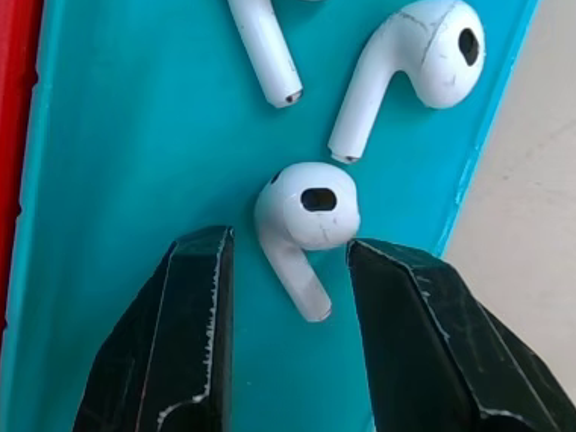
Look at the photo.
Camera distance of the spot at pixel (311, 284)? 11 cm.
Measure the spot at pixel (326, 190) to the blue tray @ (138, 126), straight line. 3 cm.
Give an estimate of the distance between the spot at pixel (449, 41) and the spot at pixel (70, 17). 6 cm.
